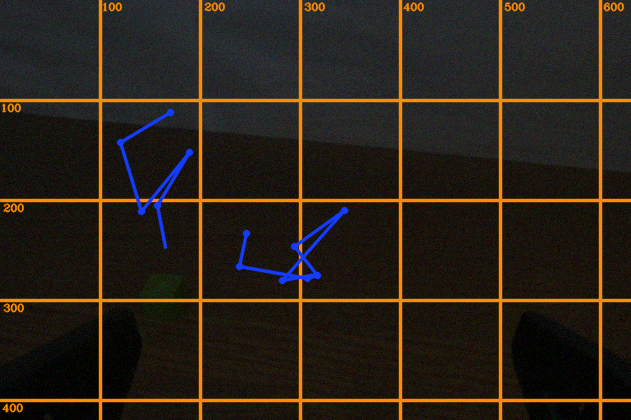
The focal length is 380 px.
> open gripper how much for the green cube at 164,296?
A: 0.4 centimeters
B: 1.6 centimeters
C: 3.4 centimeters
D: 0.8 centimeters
C
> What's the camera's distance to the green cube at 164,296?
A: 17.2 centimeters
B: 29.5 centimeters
B
